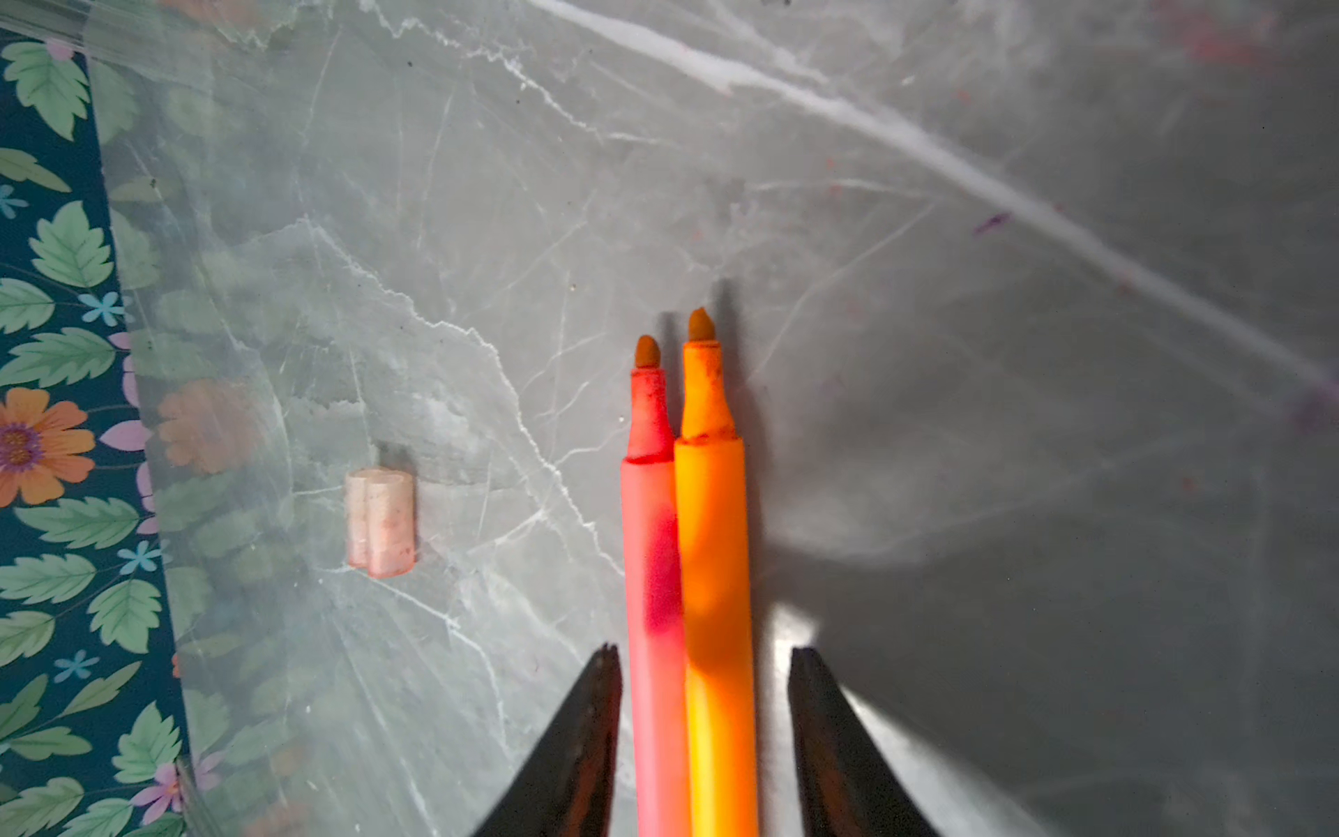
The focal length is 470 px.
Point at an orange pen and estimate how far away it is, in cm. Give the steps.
Pixel: (708, 451)
Edge pixels: (682, 574), (748, 572)
Apparent size = sqrt((748 - 682)^2 + (574 - 572)^2) = 66 px
Actual size ≈ 1.4 cm
Depth = focal length * actual size / apparent size = 470 * 1.4 / 66 = 10.0 cm
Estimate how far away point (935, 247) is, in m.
0.08
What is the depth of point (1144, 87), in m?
0.07
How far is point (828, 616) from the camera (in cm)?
9.7
